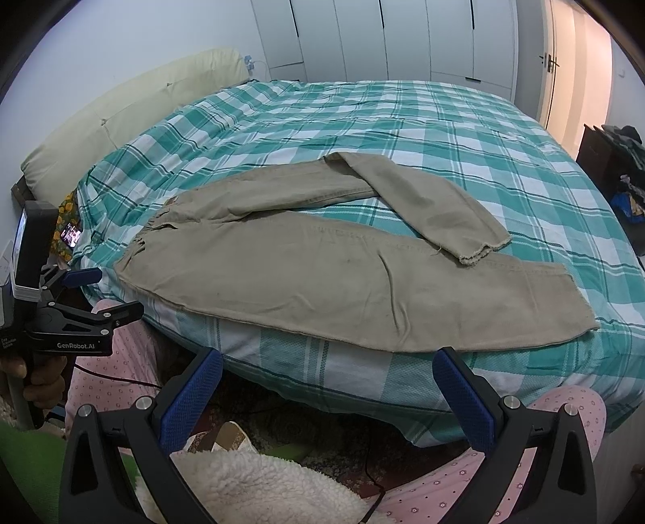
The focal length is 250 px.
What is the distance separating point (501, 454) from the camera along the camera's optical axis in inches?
1.78

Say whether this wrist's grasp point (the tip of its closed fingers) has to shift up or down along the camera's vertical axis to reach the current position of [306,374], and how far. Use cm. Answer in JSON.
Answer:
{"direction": "down", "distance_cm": 9.2}

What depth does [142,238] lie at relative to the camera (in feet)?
1.526

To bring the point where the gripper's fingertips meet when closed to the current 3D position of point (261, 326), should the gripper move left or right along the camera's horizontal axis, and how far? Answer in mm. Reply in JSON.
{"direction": "left", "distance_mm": 87}

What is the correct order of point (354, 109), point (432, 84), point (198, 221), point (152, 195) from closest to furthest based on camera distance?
point (198, 221) → point (152, 195) → point (354, 109) → point (432, 84)

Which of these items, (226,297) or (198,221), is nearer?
(226,297)

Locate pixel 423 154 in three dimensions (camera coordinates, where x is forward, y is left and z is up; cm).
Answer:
(55.5, -25.4, 32.0)

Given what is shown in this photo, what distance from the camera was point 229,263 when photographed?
0.401m

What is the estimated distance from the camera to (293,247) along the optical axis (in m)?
0.407

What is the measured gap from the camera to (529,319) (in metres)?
0.240

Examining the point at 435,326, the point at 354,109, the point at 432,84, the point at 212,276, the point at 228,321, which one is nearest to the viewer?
the point at 435,326

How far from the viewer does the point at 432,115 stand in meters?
0.735

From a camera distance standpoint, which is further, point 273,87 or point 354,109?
point 273,87

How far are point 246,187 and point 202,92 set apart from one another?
116.4 centimetres

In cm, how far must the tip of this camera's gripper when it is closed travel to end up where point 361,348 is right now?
15.9

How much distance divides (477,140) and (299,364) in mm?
789

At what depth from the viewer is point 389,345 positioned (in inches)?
10.28

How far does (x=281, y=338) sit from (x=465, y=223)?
1.150ft

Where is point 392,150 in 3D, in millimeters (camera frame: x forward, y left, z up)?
(581, -178, 334)

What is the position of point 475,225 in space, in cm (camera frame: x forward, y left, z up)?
(37.0, -26.3, 8.9)

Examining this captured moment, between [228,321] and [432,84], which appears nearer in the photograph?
[228,321]

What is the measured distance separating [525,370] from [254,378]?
1.277ft

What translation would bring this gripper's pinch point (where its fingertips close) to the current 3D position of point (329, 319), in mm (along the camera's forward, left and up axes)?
(162, -4, -15)

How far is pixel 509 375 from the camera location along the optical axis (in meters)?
0.219

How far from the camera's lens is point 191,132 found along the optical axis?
799 millimetres

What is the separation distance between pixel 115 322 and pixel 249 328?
19.2 centimetres

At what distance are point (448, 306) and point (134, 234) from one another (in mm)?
767
